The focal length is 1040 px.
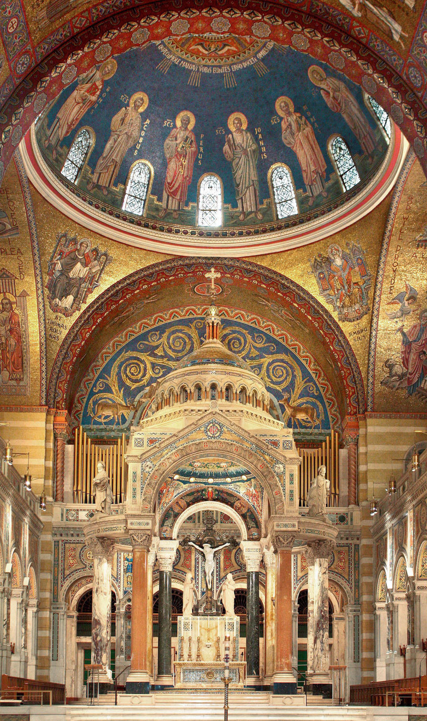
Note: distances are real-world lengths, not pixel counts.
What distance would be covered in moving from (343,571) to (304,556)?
1.62m

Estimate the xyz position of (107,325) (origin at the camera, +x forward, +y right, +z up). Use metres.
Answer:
(40.81, -4.15, 1.36)

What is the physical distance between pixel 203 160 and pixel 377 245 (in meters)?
7.60

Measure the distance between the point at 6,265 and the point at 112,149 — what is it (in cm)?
583

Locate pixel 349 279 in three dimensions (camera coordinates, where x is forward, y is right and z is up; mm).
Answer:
(38375, 5030, 2971)

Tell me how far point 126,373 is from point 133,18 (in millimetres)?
17859

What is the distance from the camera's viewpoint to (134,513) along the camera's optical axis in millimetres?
32031

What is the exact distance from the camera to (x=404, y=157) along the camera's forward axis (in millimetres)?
33344

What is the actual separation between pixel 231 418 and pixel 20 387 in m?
10.0

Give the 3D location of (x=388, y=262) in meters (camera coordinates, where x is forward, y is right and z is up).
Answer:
(37.22, 6.28, 3.50)

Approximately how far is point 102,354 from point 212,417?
10.7m

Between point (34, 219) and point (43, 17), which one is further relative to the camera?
point (34, 219)

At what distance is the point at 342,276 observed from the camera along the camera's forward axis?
3856 cm

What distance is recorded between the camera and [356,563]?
128 ft

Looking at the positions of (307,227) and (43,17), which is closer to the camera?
(43,17)

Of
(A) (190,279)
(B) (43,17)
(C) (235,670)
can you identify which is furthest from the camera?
(A) (190,279)

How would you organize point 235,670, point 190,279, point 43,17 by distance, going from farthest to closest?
point 190,279 → point 235,670 → point 43,17

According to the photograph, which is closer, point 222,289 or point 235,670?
point 235,670

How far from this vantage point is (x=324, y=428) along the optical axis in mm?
41625

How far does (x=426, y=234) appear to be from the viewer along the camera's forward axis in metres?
35.7

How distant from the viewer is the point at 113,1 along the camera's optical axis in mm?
25922

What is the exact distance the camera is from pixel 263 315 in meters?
42.1

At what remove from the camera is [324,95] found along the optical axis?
3653cm
